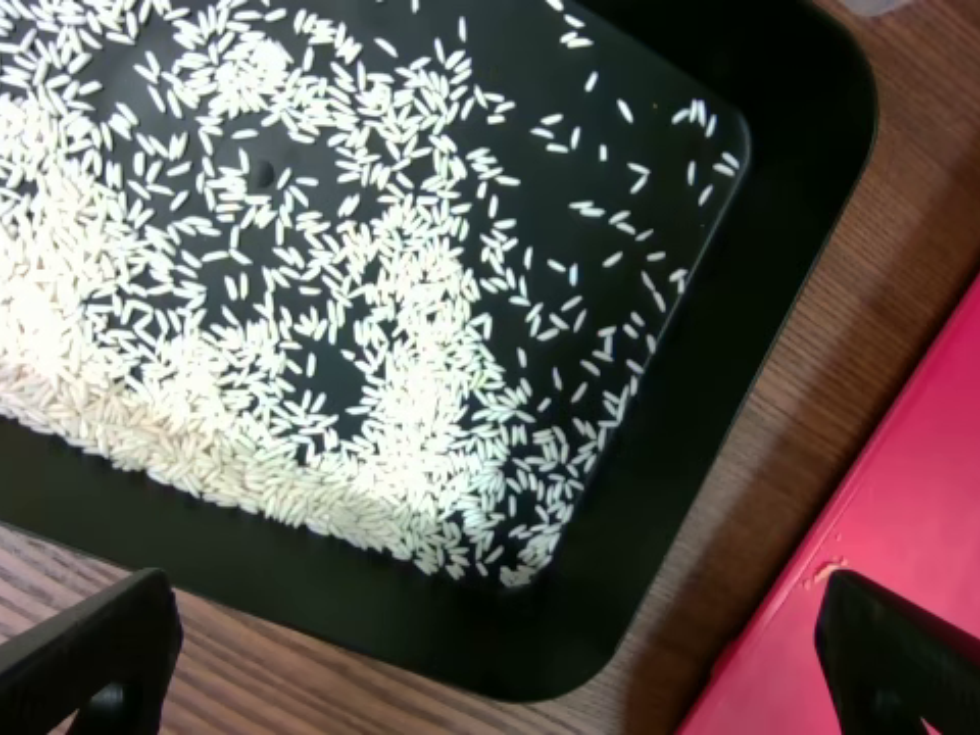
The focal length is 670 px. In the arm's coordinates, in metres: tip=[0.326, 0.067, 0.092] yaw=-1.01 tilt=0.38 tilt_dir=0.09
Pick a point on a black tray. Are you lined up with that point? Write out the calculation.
Black tray: at (513, 644)
Spot straight below the gripper: (438, 444)
Error right in the image ≈ 0.019 m
Error up in the image ≈ -0.054 m
Image right, in the arm's axes = (cos(yaw), sin(yaw)) = (cos(-1.01), sin(-1.01)) = (0.532, -0.847)
Image up, in the arm's axes = (-sin(yaw), cos(yaw)) = (0.847, 0.532)
Move = error right × image right + error up × image up = 0.019 × (0.532, -0.847) + (-0.054) × (0.847, 0.532) = (-0.036, -0.045) m
Goal = tip + move = (0.326, 0.067) + (-0.036, -0.045) = (0.290, 0.022) m
Distance to move = √((-0.036)² + (-0.045)²) = 0.058 m
Lined up (within 0.02 m)? 0.058 ≥ 0.02, so no
